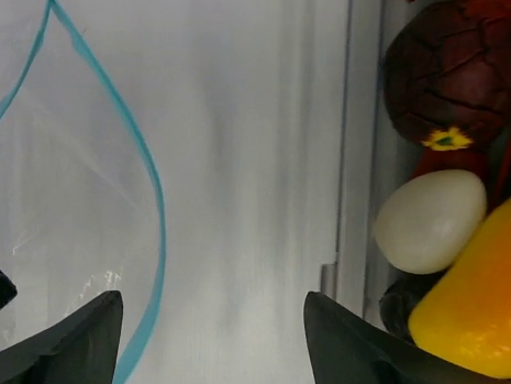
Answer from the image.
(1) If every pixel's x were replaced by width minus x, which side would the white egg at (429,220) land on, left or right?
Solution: Left
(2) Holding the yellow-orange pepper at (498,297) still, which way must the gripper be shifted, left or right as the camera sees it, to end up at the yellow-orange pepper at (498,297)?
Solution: Right
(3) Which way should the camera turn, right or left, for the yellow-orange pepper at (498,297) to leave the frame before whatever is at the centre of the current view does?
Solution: Left
